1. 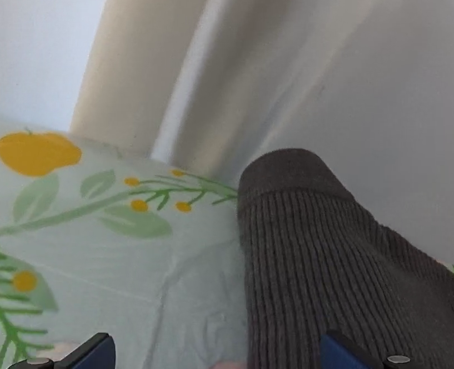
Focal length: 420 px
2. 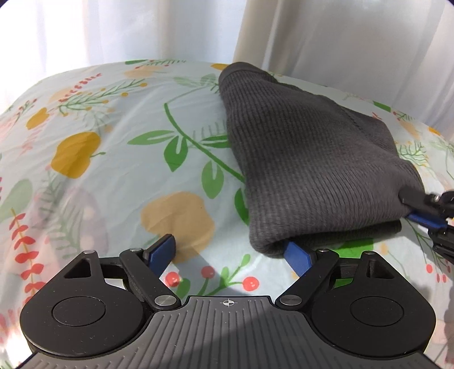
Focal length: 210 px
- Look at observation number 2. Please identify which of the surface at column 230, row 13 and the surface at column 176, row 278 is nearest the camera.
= surface at column 176, row 278
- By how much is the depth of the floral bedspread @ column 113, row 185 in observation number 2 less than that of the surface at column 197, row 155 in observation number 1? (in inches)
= 6.2
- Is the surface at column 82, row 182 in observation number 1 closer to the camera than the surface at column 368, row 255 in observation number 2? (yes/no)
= No.
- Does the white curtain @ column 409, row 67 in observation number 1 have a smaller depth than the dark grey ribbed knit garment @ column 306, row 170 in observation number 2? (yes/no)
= No.
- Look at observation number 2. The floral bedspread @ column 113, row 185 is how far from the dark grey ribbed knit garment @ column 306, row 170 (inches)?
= 6.9
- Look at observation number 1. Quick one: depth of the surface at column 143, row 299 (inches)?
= 8.5
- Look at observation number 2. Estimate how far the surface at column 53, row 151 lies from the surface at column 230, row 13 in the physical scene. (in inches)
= 16.0
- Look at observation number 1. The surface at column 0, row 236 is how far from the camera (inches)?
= 8.3
